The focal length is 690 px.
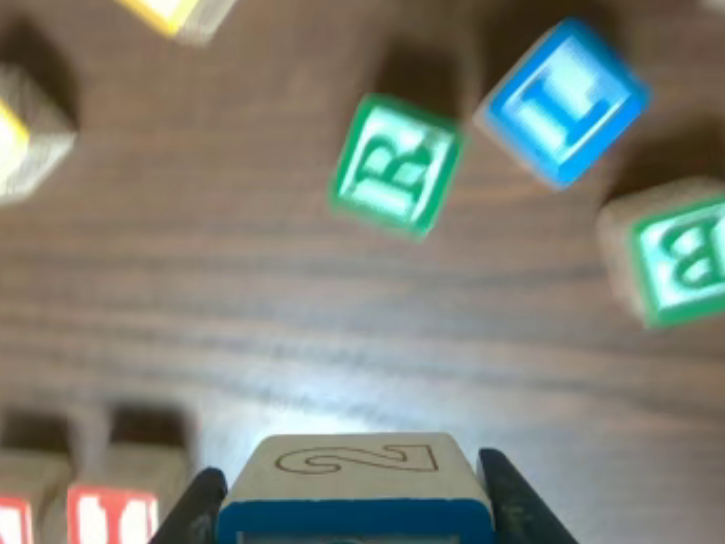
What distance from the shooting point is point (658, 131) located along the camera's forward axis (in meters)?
0.205

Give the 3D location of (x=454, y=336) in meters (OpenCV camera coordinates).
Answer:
(0.029, 0.021, 0.224)

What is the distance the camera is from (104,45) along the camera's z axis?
21.1cm

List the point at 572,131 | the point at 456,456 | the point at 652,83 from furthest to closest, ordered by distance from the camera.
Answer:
the point at 652,83, the point at 572,131, the point at 456,456

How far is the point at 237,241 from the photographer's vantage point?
22.2cm

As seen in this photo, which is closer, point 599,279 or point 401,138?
point 401,138

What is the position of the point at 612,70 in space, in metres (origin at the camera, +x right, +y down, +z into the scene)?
(0.061, -0.050, 0.171)

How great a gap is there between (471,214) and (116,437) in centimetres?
14.7

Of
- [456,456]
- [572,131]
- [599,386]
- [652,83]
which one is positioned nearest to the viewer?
[456,456]

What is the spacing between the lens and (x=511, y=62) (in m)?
0.203

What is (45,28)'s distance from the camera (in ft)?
0.695

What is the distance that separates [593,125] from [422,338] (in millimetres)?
86

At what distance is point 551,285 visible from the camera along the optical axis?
0.217 metres

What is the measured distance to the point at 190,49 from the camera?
8.26 inches

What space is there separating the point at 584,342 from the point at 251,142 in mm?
123

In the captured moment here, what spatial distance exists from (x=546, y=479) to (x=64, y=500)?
16.9 cm

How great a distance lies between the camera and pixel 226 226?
22.1cm

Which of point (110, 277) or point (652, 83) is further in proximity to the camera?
point (110, 277)

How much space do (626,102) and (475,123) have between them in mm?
49

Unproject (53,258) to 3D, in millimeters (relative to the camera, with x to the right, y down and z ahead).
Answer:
(-106, -5, 229)

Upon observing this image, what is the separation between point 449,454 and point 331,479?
0.72 inches

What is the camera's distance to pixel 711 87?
20.1 centimetres
